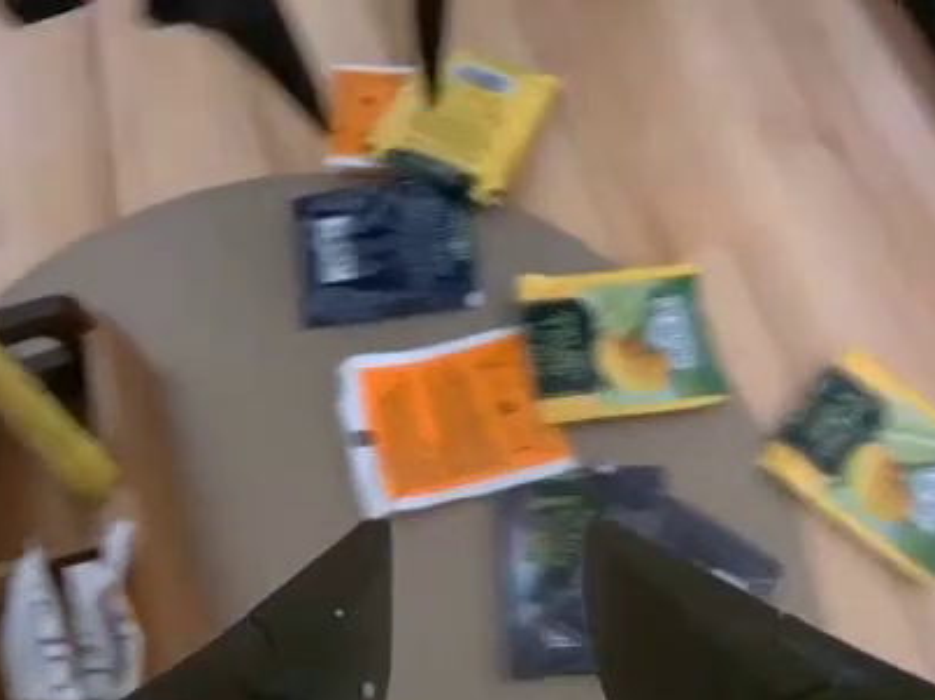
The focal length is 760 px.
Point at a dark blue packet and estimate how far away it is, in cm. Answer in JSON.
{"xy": [382, 231], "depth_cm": 32.2}
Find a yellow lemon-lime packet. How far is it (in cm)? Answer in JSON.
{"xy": [905, 477], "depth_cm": 27.9}
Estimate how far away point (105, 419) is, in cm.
24.5
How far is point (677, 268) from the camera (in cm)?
31.4
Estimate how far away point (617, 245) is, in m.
0.325
